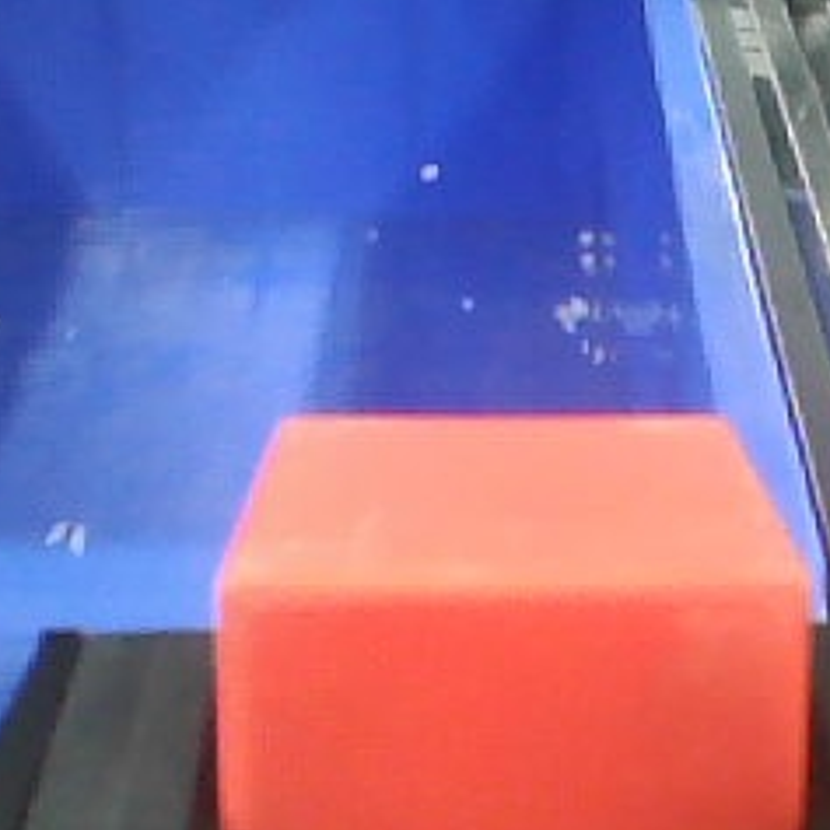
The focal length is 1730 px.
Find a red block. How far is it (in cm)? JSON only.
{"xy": [513, 758], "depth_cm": 9.5}
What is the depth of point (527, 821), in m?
0.097
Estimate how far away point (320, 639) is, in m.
0.093
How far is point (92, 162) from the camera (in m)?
0.784
